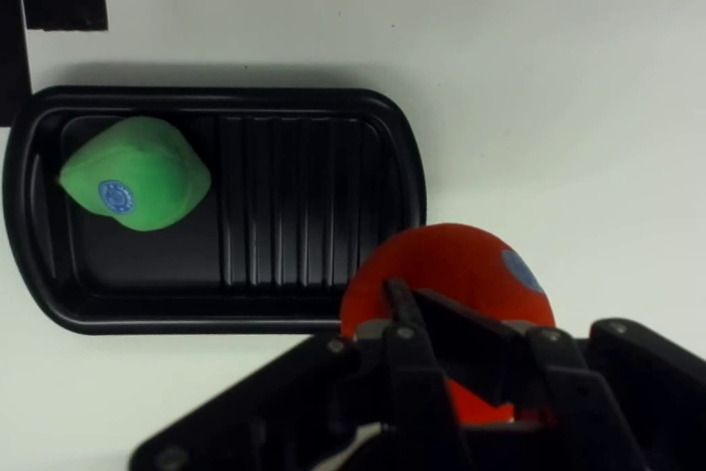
Q1. Am I right that the green fruit is wider than 0.2m? Yes or no?
A1. No.

Q2. What's the distance to the black tray from the camera position? No need to be exact.
A2. Close to 0.33m.

Q3. depth from camera for the green fruit
No need to be exact.
A3. 0.26m, roughly.

